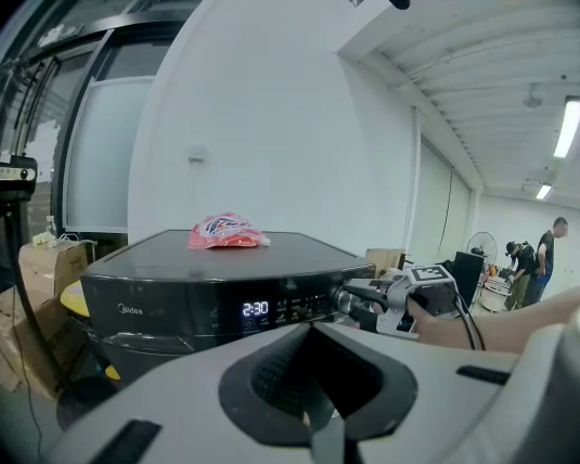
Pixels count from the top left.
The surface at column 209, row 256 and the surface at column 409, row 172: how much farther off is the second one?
1.075 m
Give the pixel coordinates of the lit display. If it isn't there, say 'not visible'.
column 255, row 308
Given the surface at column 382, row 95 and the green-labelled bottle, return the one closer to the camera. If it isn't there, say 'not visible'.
not visible
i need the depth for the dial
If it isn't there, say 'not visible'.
0.287 m
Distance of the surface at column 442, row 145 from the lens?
1.673 m
